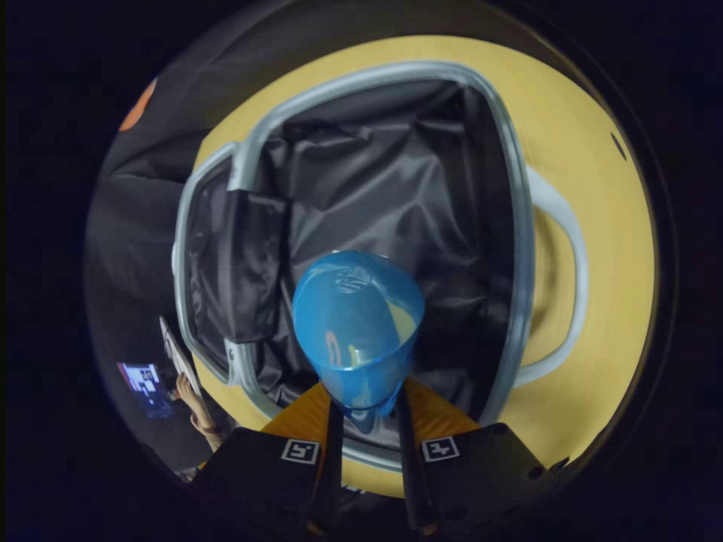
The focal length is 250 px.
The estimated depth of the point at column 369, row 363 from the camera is 59 millimetres.
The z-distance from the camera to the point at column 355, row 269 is 70 millimetres.
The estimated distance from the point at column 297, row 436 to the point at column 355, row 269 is 76 millimetres.
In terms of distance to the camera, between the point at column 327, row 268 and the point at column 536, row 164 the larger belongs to the point at column 536, row 164.
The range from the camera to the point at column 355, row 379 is 64 millimetres.
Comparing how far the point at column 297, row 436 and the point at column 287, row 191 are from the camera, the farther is the point at column 287, row 191.
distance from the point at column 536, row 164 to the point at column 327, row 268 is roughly 260 millimetres
